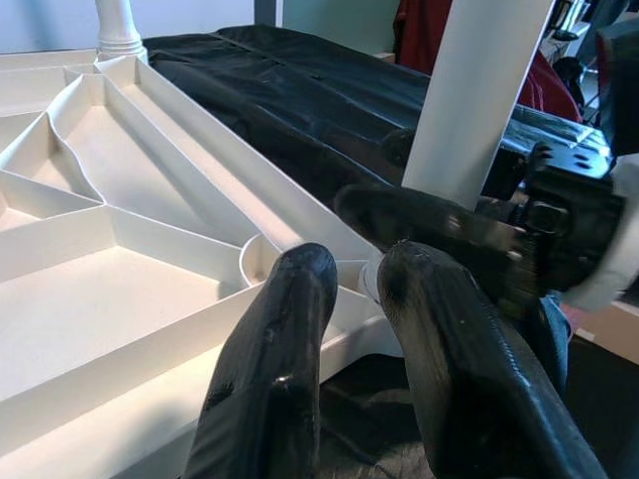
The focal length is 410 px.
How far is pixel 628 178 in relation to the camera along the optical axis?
5.34 inches

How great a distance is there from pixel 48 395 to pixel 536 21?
0.215 m

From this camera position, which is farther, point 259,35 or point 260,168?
point 259,35

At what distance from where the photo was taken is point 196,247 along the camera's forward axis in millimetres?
224

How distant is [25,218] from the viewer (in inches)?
9.62

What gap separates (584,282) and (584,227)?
2.1 cm

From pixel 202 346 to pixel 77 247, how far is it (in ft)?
0.336

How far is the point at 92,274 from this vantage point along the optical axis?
0.222m

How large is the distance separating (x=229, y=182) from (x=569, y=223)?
0.766 ft

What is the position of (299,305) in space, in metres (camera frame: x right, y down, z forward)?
(-0.004, 0.011, 0.071)

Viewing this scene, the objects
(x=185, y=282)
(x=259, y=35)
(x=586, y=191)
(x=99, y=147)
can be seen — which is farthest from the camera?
(x=259, y=35)

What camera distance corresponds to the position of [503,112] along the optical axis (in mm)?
158

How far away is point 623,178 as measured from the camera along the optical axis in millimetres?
137

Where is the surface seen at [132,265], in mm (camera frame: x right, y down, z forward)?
(-105, 15, 230)

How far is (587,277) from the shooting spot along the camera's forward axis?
0.143 meters

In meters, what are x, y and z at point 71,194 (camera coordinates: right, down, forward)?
(-0.145, -0.026, 0.238)

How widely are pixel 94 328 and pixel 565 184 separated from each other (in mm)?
211

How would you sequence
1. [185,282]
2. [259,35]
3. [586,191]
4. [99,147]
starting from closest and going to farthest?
[586,191], [185,282], [99,147], [259,35]

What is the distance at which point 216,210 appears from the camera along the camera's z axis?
268 millimetres

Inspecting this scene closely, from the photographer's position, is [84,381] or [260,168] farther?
[260,168]

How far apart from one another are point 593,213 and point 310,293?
0.115 metres

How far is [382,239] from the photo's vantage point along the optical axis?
15.2 cm

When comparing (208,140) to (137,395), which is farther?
(208,140)
